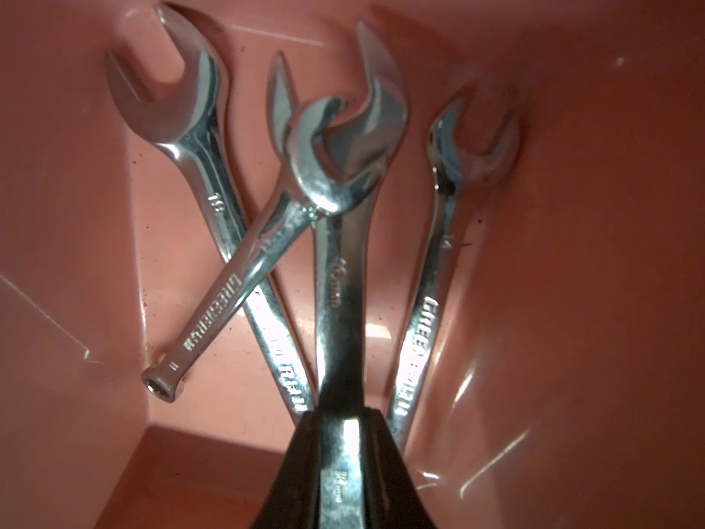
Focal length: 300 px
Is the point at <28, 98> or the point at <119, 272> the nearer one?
the point at <28, 98>
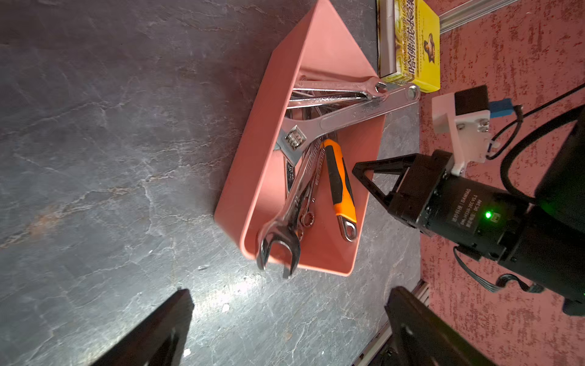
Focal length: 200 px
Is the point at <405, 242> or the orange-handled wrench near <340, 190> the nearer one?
the orange-handled wrench near <340, 190>
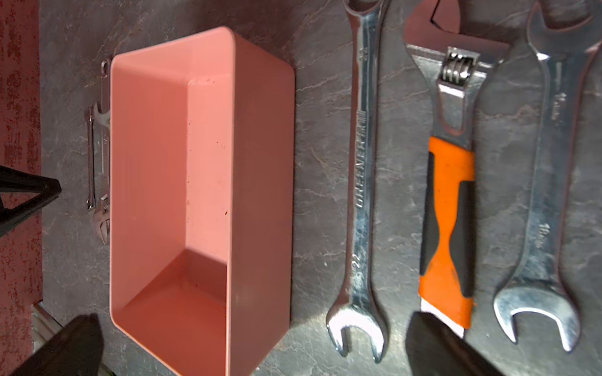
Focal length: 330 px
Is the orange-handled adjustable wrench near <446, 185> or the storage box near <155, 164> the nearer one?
the orange-handled adjustable wrench
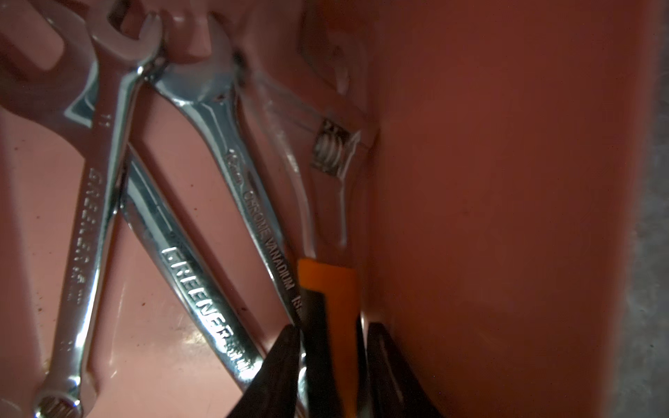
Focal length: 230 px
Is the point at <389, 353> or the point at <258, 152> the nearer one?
the point at <389, 353>
